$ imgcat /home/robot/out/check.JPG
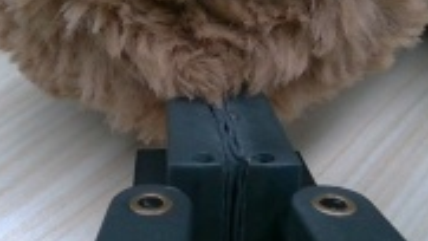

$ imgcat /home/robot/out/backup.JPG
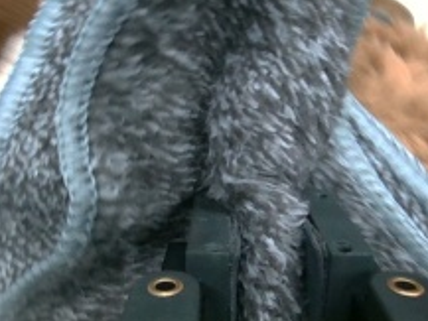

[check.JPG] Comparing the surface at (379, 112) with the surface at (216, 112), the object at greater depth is the surface at (379, 112).
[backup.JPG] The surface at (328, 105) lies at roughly 85 mm from the camera.
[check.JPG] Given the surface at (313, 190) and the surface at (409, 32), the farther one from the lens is the surface at (409, 32).
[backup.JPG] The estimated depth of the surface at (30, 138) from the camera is 83 mm.
